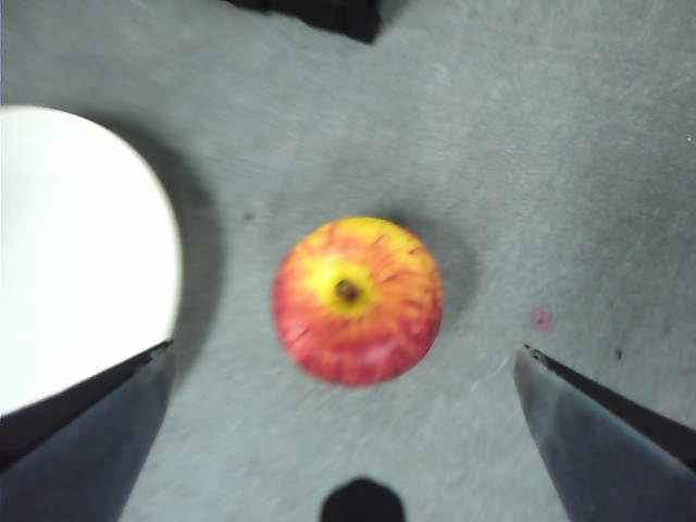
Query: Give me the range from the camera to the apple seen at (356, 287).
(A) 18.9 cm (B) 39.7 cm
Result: (A) 18.9 cm
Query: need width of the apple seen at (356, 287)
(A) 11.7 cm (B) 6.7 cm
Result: (B) 6.7 cm
